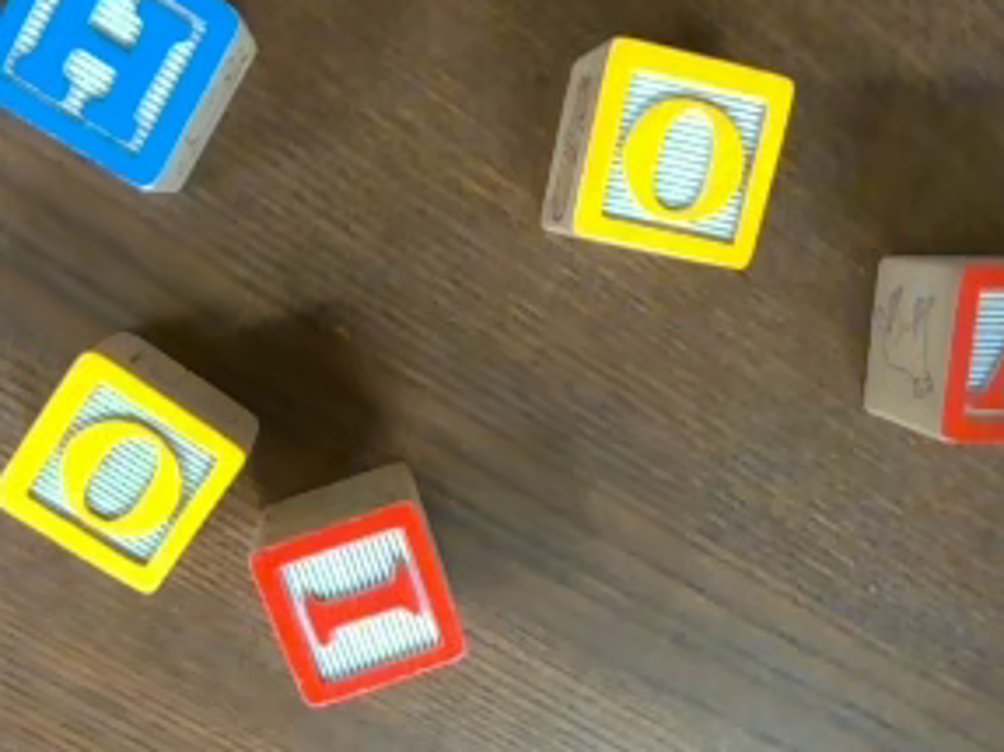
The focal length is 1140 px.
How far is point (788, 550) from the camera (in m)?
0.228
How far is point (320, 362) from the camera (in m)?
0.210
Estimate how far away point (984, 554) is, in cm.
23.2
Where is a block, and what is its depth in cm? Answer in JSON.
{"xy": [676, 117], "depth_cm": 17.6}
